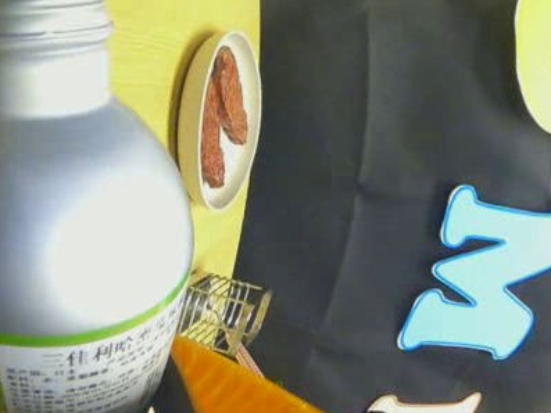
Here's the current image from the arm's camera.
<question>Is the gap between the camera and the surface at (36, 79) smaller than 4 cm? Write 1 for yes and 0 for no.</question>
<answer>0</answer>
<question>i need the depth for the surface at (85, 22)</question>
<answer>approximately 6.8 cm</answer>
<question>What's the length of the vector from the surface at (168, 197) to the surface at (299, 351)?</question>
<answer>approximately 82.8 cm</answer>
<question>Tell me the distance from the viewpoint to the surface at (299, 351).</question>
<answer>approximately 84.9 cm</answer>
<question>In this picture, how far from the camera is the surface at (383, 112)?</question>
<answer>approximately 71.0 cm</answer>
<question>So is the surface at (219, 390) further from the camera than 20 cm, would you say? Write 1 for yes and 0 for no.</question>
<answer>0</answer>
